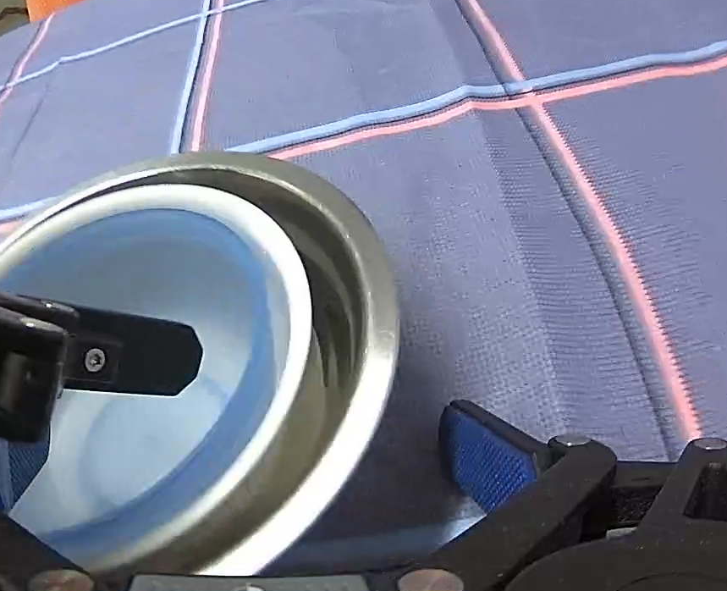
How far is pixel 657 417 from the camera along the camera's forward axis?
153 millimetres

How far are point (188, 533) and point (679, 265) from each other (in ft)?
0.521

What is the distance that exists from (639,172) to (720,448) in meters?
0.140

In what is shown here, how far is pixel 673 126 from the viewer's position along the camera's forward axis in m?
0.218

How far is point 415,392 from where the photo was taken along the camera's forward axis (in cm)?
17.3

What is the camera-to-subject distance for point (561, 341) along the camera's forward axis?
17.3 centimetres

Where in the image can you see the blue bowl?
(231, 373)

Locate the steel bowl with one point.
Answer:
(363, 306)

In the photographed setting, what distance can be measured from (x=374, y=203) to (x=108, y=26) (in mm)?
295

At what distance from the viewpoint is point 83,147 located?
29.2 centimetres

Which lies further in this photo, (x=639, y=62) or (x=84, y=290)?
(x=639, y=62)

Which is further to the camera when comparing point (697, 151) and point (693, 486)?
point (697, 151)

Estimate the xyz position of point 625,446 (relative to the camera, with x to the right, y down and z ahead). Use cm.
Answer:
(6.8, 3.9, 14.9)

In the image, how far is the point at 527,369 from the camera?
0.170 meters

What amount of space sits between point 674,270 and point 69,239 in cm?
17.6

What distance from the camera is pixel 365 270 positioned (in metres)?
0.130

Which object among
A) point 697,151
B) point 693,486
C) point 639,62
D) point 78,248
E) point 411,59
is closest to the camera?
point 693,486

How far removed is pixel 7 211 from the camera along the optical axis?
270 millimetres

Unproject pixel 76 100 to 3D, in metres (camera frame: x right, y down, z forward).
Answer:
(-0.164, -0.113, 0.328)
